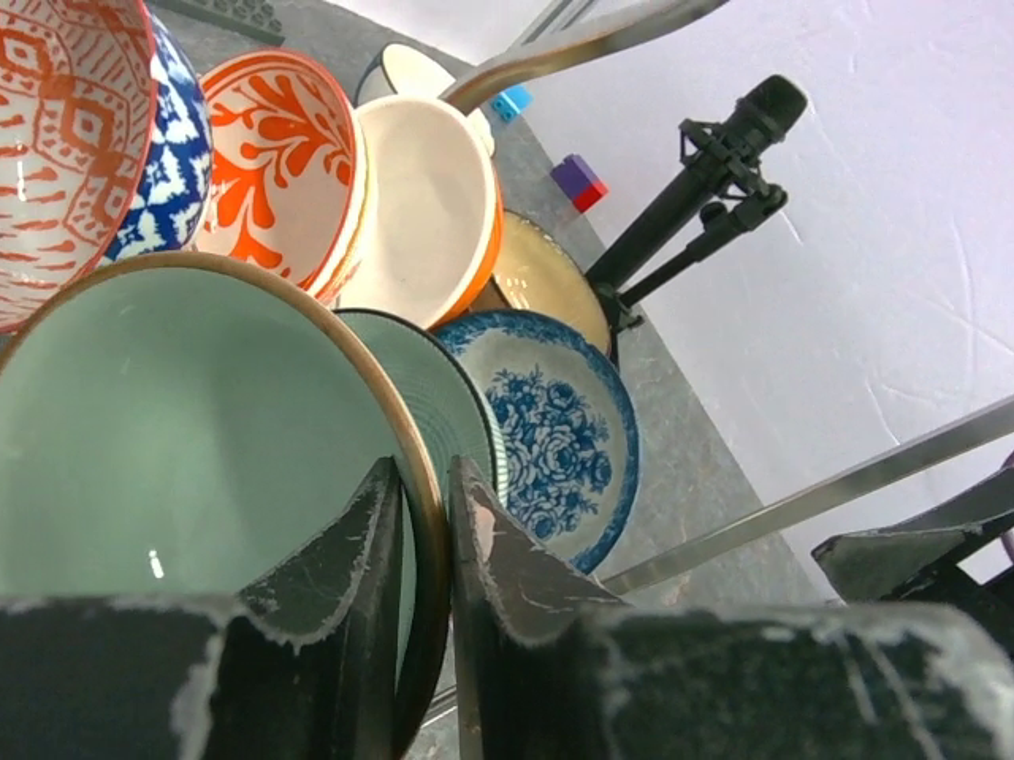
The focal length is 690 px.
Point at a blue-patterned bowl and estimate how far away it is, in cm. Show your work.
Location: (558, 428)
Edge pixels: (509, 309), (607, 555)
Size in pixels = √((607 − 509)² + (555 − 309)²) = 265 px
Physical size ≈ 10.7 cm
Depth = focal length × physical size / size in pixels = 690 × 10.7 / 265 = 27.9 cm
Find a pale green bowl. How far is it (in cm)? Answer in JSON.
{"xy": [162, 428], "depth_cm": 17.3}
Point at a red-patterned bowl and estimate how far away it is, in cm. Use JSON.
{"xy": [19, 141], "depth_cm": 24.2}
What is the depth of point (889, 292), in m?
0.65
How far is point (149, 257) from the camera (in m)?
0.14
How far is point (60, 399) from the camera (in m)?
0.16
